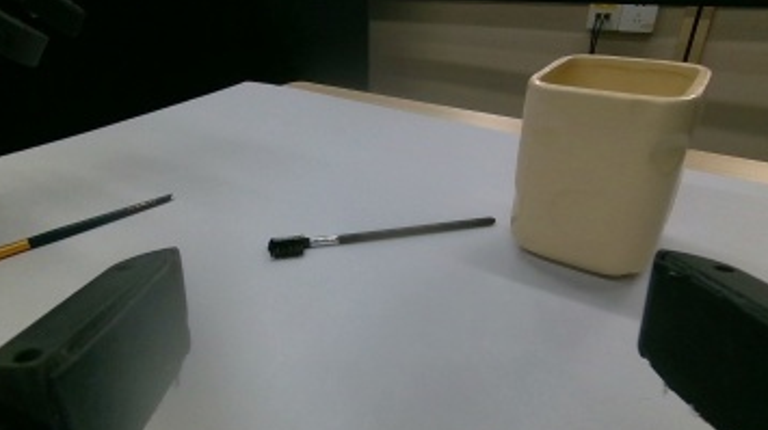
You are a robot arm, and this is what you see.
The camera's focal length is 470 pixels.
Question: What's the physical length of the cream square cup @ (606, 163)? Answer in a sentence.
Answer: The longest visible dimension of the cream square cup @ (606, 163) is 13.1 cm.

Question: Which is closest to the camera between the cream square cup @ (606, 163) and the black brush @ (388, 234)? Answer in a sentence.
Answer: Looking at the cream square cup @ (606, 163) and the black brush @ (388, 234), what sits nearer the lens is the cream square cup.

